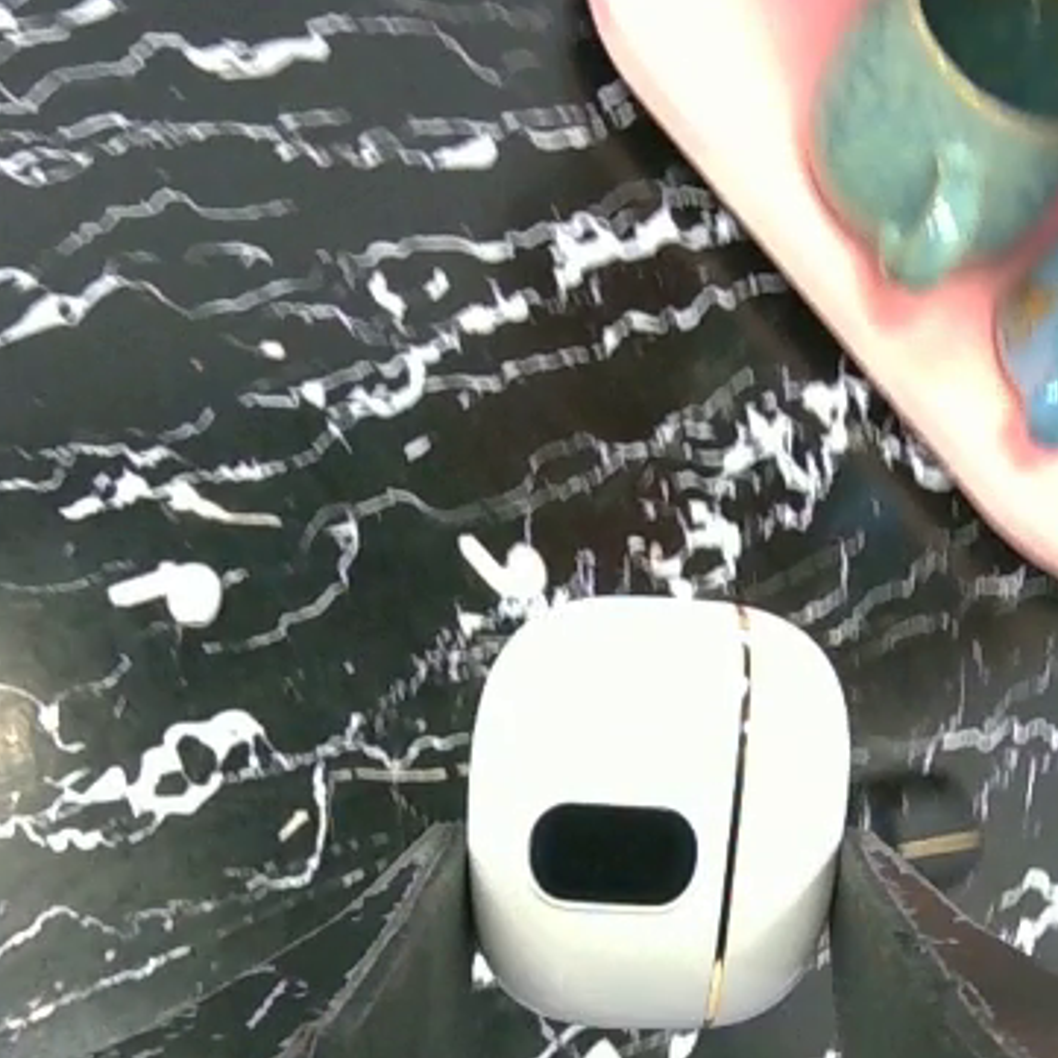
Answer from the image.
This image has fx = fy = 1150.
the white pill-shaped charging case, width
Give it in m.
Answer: 0.043 meters, roughly.
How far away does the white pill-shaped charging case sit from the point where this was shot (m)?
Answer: The depth is 0.127 meters.
